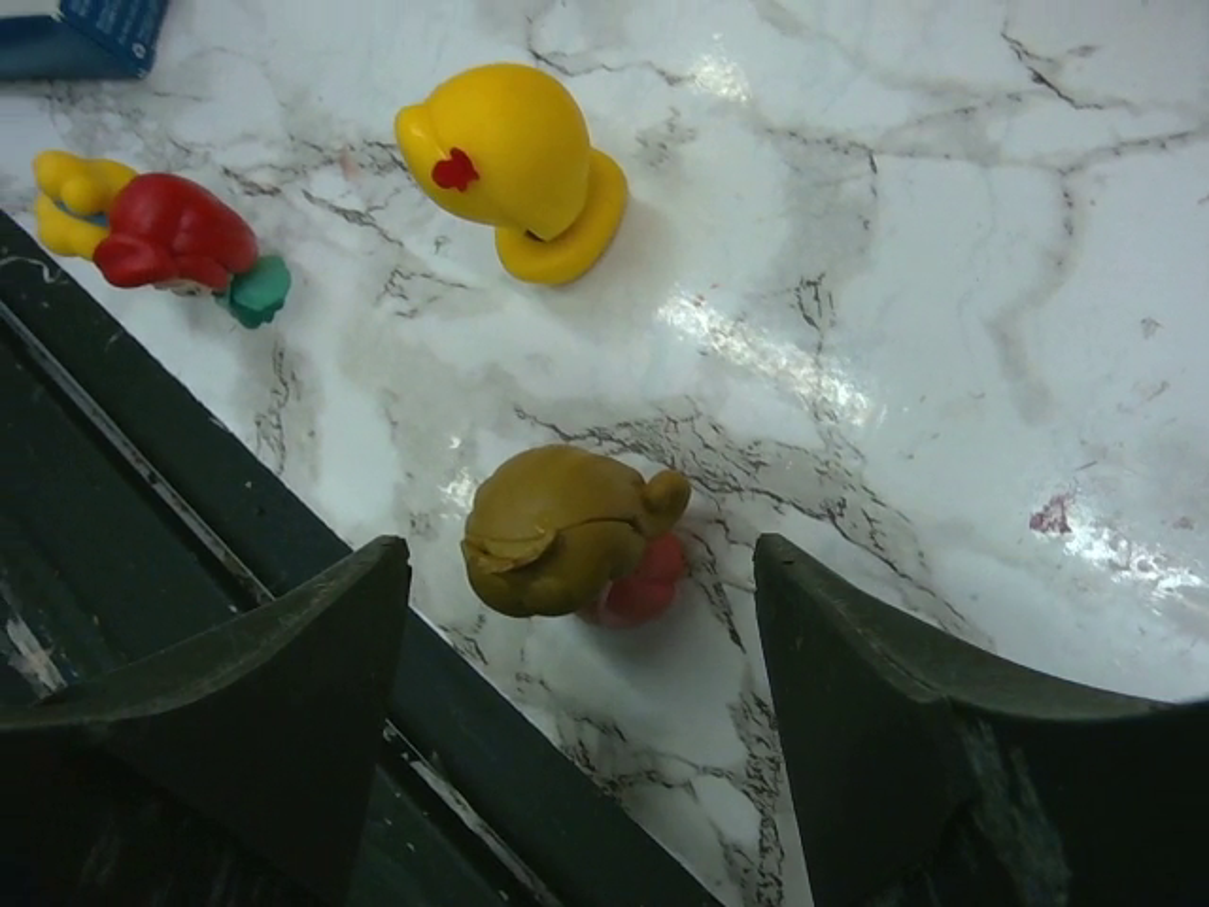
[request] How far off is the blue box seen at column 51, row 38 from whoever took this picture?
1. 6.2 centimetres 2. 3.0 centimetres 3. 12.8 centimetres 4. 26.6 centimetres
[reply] 4
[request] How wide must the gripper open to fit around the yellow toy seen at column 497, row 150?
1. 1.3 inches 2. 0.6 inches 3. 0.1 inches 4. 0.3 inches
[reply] 1
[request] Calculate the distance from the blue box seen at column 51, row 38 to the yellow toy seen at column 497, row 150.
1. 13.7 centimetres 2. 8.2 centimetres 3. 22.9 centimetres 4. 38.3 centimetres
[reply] 3
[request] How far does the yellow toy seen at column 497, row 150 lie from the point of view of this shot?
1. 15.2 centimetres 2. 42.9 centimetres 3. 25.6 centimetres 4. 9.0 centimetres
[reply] 1
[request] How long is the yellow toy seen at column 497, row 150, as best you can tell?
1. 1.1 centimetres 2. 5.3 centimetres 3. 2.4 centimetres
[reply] 2
